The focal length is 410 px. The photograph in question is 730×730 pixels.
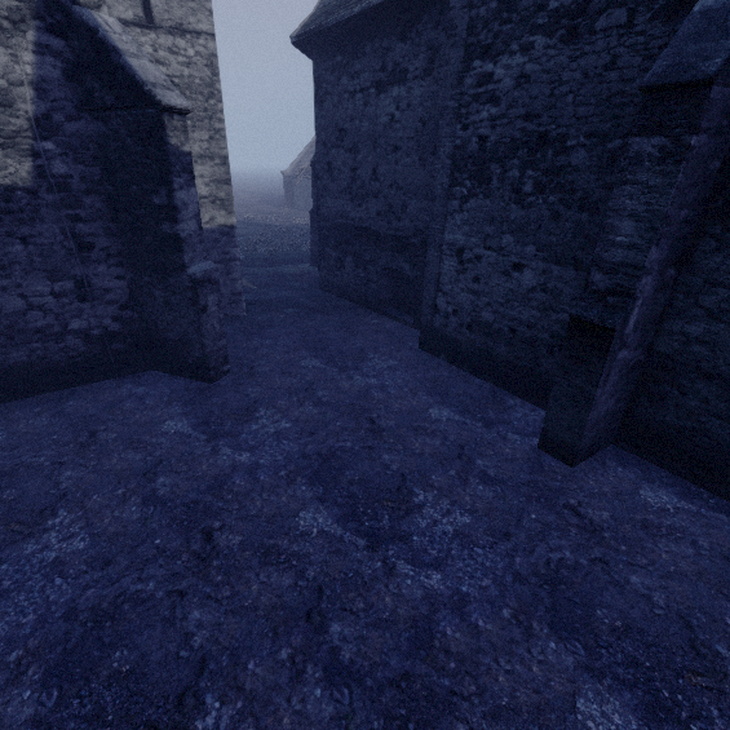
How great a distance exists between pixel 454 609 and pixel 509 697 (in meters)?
0.84

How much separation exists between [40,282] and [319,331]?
610 cm

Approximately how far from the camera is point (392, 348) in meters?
10.3

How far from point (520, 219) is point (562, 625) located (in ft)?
20.0

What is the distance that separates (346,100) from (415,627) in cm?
1219

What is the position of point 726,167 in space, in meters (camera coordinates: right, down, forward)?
(4.18, -2.28, 5.10)

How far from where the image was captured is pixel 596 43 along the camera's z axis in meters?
5.90

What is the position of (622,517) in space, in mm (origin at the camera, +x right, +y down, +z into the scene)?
(3312, 1982, 5429)

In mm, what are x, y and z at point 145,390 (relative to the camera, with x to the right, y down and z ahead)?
(-4395, 523, 8036)

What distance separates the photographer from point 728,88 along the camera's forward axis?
4521 mm

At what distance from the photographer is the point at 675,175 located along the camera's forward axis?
468 cm

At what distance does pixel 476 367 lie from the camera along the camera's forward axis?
8915 mm

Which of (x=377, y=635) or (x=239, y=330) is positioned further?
(x=239, y=330)

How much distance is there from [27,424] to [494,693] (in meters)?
7.95

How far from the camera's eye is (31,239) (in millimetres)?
6923

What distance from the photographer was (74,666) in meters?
3.51

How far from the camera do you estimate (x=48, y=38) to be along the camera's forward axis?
626 cm

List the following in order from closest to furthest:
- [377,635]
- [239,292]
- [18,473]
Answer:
[377,635], [18,473], [239,292]

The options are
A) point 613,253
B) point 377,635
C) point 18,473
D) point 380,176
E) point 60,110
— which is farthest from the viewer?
point 380,176

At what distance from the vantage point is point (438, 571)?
4.57m

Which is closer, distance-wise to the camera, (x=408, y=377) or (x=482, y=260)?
(x=482, y=260)

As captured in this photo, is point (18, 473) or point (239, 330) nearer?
point (18, 473)

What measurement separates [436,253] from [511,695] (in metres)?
7.69
